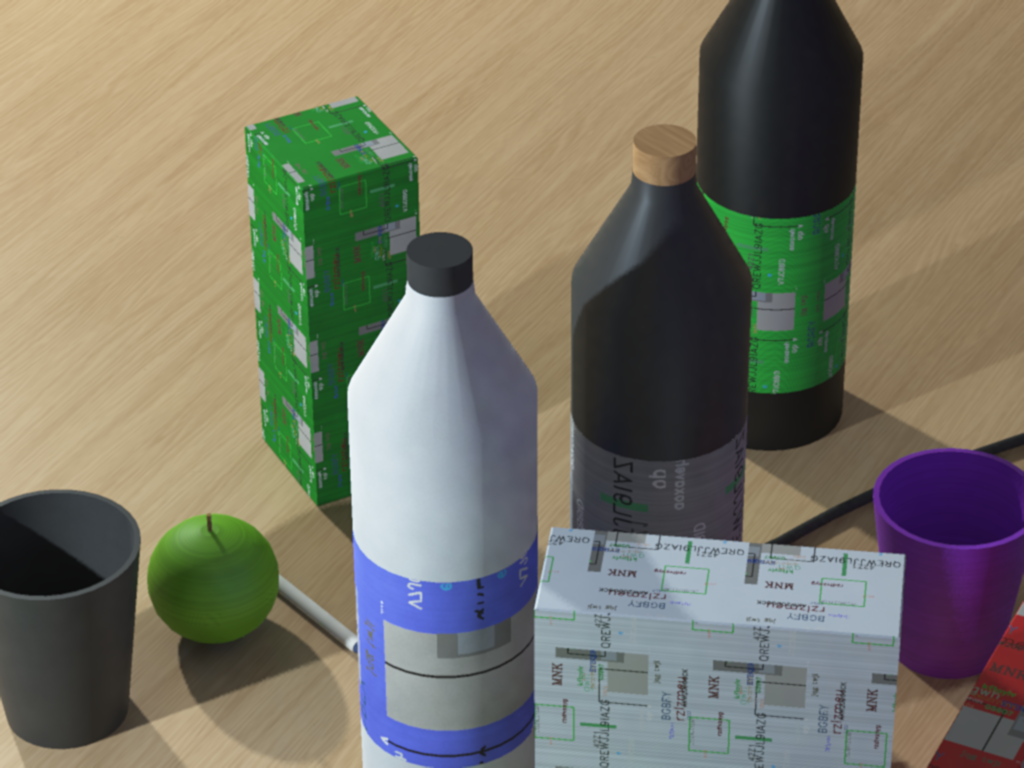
[INFO] which nearer the cup at pixel column 70, row 633 or point column 434, row 223: cup at pixel column 70, row 633
[INFO] closest to lens, the bottle at pixel column 445, row 527 or point column 717, row 6: bottle at pixel column 445, row 527
[INFO] line length the bottle at pixel column 445, row 527 to the box at pixel column 324, row 273 (m): 0.3
[INFO] the pen at pixel column 318, row 614 depth (from camera) (m): 1.8
[INFO] the box at pixel column 324, row 273 observed depth (m): 1.8
